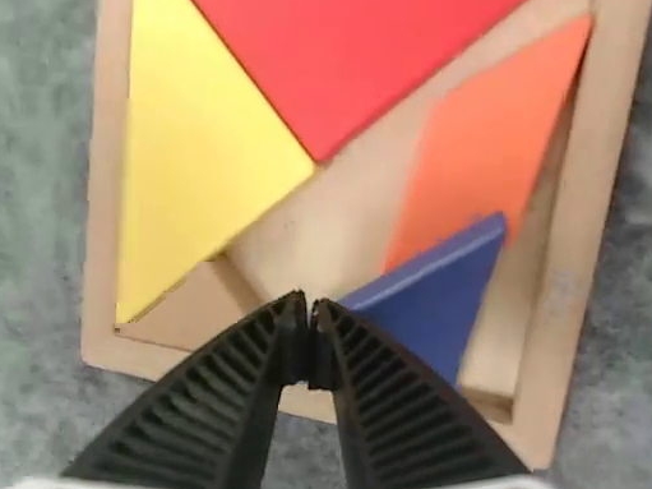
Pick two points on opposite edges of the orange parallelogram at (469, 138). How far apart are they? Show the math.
Physical size ~ 2.6 cm
Edges: (427, 122), (540, 166)
Apparent size = sqrt((540 - 427)**2 + (166 - 122)**2) = 121 px
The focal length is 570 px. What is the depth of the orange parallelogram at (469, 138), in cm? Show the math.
Depth = focal length * physical size / apparent size = 570 * 2.6 / 121 = 12.2 cm
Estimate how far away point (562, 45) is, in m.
0.115
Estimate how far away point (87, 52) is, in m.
0.152
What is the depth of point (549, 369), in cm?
12.8
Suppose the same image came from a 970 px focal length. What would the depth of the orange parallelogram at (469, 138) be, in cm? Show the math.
Depth = focal length * physical size / apparent size = 970 * 2.6 / 121 = 20.8 cm
